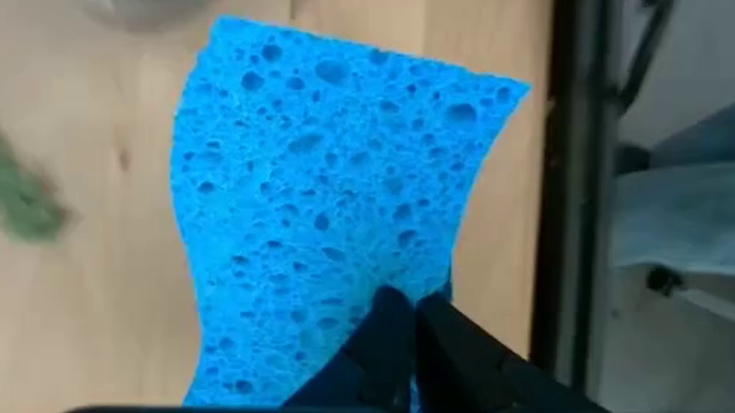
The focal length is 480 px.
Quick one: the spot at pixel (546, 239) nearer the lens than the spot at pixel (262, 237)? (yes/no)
no
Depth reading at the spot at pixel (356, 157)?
I'd say 10.8 cm.
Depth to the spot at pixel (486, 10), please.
17.0 cm from the camera.
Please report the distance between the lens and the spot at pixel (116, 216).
That's 14.5 cm.
